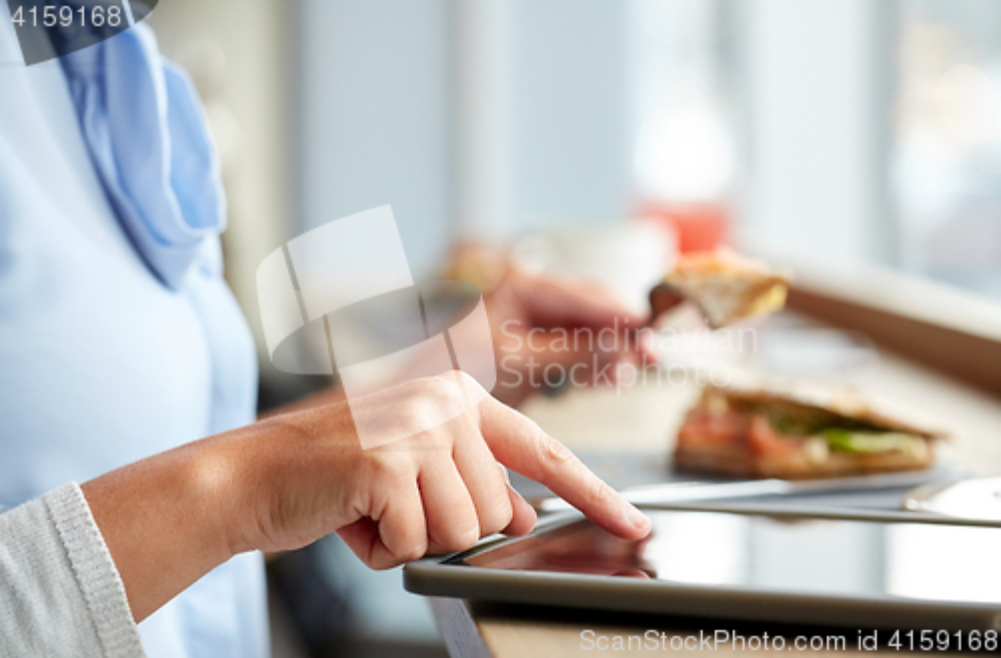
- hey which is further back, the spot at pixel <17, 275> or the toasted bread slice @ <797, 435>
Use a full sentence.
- Measured from the camera, the farther of the spot at pixel <17, 275> and the toasted bread slice @ <797, 435> is the toasted bread slice @ <797, 435>.
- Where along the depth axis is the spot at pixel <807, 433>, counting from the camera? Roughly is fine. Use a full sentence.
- The distance between the lens and the spot at pixel <807, 433> is 67 centimetres.
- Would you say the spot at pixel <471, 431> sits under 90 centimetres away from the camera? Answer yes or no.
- yes
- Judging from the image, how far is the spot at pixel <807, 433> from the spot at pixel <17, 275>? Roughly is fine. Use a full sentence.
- The straight-line distance between the spot at pixel <807, 433> and the spot at pixel <17, 275> is 37 centimetres.
